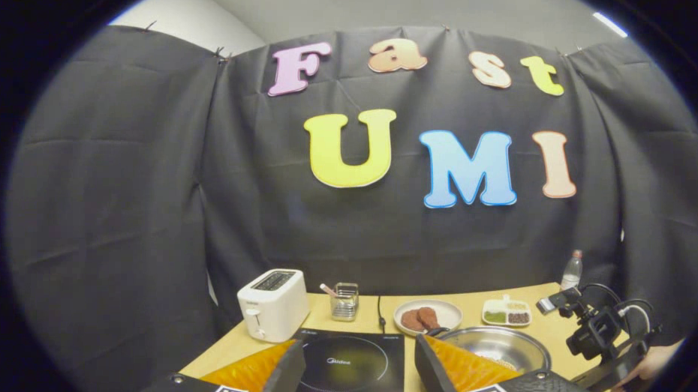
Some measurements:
> For this photo, is the cooktop located at (346,381) or the pot located at (496,347) closer to the camera? Tell me briefly.
Closer: the cooktop
> Depth ordering question: the spot at pixel (482,313) in front of the spot at pixel (486,87) relative to the camera?
Yep
> What's the distance from my viewpoint to the spot at pixel (534,89)? Report lengths in cm. Roughly is fine. Tell me briefly.
About 75 centimeters.
> camera to the spot at pixel (506,85) distance pls
Report lengths in cm. Roughly is fine. Tell me briefly.
78 centimeters.
> In this image, is the spot at pixel (249,226) over 55 centimeters away from the camera?
Yep
> How far away does the spot at pixel (244,268) sit from the point where this was shot? Report lengths in cm. Roughly is fine. Tell me briefly.
Approximately 91 centimeters.
